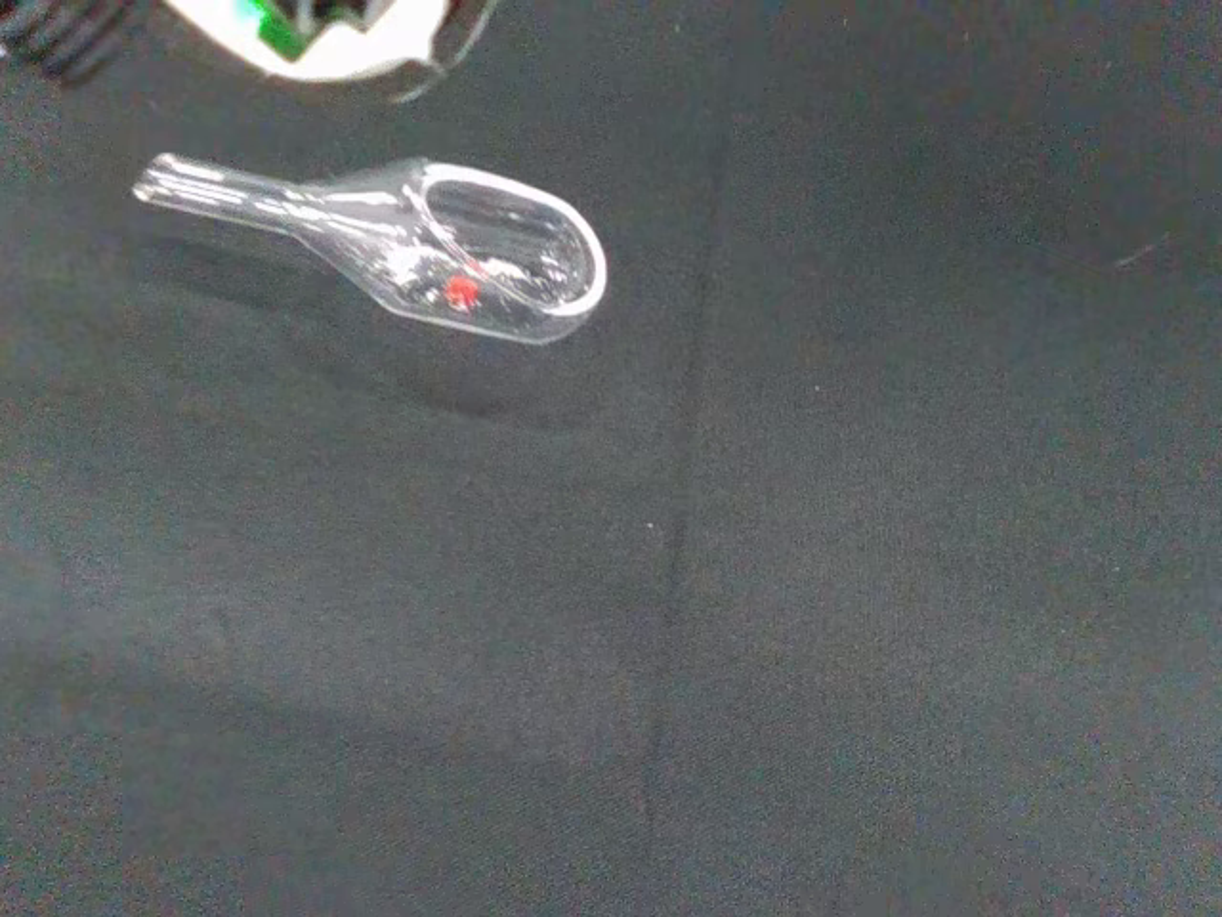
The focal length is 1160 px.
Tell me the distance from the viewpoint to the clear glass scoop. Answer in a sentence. The image puts the clear glass scoop at a depth of 28.2 centimetres.
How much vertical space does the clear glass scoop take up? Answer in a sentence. The clear glass scoop rises 1.7 centimetres from the tabletop.
